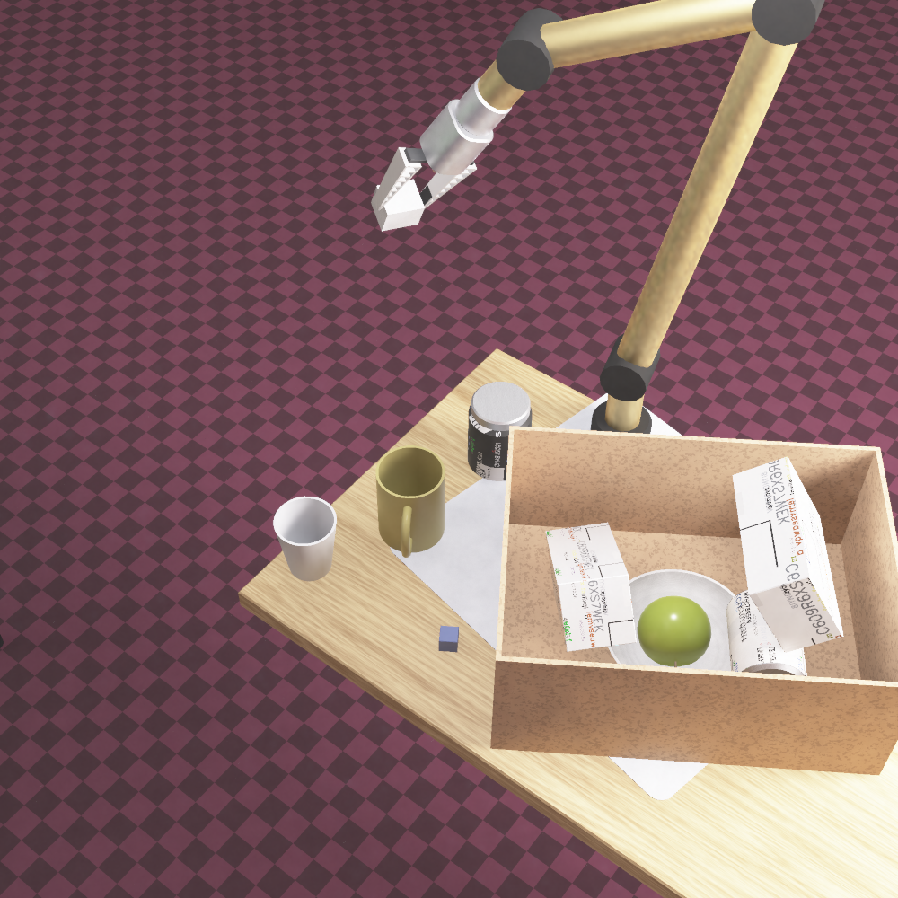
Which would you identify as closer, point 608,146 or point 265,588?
point 265,588

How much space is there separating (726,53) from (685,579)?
249.1 cm

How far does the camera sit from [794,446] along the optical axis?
1442mm

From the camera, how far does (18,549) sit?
8.206 feet

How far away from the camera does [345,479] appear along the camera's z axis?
261.8cm

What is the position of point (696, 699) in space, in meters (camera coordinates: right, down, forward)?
(0.238, 0.241, 1.286)

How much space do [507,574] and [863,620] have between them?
0.393m

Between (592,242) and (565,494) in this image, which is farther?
(592,242)

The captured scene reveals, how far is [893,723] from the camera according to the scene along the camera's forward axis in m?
1.293

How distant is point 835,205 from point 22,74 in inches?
83.38

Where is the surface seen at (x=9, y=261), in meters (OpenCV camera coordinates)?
(-1.000, -0.426, 3.036)

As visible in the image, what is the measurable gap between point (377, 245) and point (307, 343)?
352 mm

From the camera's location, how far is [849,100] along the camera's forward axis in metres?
3.472

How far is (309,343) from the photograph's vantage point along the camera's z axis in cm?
286.7

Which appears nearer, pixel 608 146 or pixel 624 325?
pixel 624 325

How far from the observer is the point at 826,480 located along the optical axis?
148.0 centimetres

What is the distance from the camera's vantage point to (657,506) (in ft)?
5.034
